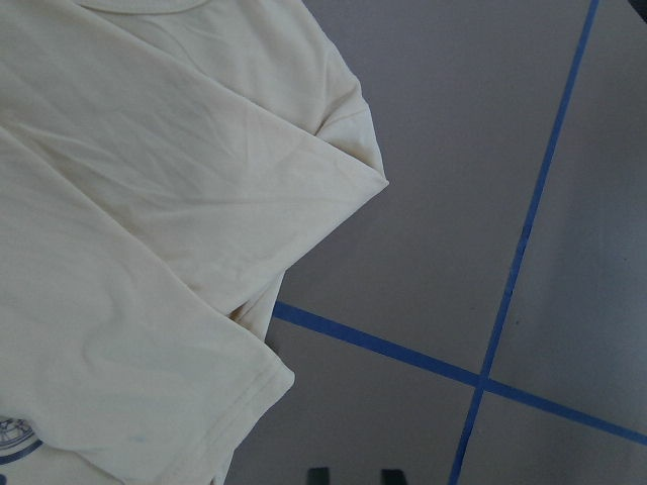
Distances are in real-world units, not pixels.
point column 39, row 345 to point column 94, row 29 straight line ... 15.7 cm
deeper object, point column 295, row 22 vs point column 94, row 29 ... point column 295, row 22
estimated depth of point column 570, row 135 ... 42.5 cm
